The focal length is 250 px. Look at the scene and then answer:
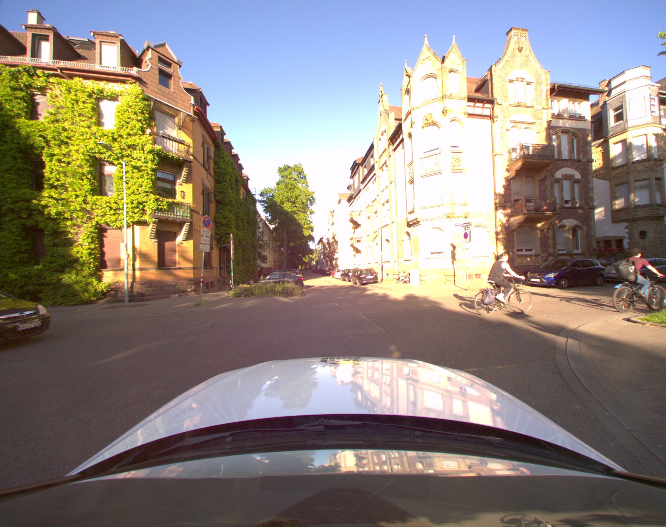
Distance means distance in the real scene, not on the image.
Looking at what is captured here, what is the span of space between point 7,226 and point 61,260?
2.91 meters

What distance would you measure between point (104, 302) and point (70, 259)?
8.08ft

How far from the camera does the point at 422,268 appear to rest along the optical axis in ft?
57.1

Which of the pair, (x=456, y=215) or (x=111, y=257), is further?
(x=456, y=215)

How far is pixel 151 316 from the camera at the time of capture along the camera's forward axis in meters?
8.72

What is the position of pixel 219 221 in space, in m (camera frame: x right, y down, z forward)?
(-9.06, -3.02, 19.08)

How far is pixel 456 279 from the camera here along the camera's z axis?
16367 mm

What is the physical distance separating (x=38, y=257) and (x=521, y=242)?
2824cm

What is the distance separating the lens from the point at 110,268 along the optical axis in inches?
506

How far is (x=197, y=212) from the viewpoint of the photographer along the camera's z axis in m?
16.1

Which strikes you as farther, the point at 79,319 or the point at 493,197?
the point at 493,197

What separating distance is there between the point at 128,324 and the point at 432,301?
1015 cm

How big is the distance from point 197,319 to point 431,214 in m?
14.8

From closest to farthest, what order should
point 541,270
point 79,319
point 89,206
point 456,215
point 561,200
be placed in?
point 79,319 → point 89,206 → point 541,270 → point 456,215 → point 561,200

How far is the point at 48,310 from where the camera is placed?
6.12 metres

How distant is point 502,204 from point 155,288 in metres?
22.0

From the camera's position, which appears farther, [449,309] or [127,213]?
[127,213]

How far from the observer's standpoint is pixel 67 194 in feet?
39.7

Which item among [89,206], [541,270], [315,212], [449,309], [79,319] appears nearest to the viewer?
[449,309]

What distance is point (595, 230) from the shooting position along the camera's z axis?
2297 cm

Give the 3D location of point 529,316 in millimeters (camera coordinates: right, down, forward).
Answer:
(5037, 1419, 6529)

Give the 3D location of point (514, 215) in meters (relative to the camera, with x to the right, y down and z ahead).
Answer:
(11.92, -3.08, 16.77)

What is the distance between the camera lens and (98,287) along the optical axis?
40.6ft
